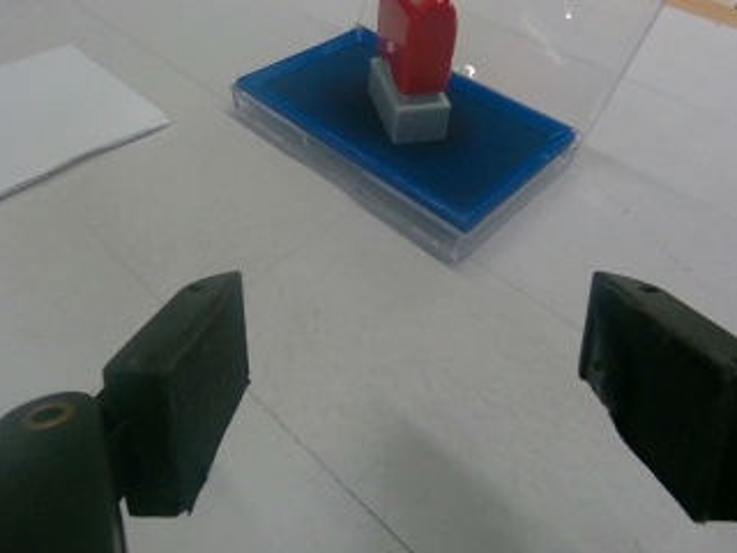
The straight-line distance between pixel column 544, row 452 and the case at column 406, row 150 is 0.125 meters.
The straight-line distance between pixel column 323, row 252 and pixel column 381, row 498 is 0.090 meters.
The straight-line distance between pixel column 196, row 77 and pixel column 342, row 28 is 0.098 meters.
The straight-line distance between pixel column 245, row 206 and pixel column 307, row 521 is 0.122 meters.
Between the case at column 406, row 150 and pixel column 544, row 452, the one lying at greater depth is the case at column 406, row 150.
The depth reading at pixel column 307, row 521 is 0.131 meters.
